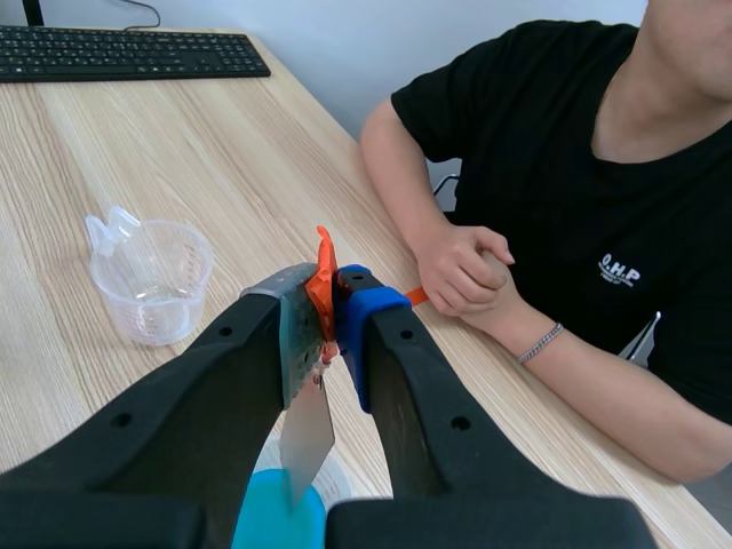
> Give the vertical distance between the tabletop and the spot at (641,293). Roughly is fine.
99mm
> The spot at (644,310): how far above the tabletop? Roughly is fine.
79mm
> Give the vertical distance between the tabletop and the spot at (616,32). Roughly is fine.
292mm
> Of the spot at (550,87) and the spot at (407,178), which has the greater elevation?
the spot at (550,87)
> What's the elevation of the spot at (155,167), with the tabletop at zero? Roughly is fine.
0mm
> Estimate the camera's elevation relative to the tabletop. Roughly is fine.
401mm
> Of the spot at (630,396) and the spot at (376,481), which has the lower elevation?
the spot at (376,481)
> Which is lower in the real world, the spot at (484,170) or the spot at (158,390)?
the spot at (484,170)
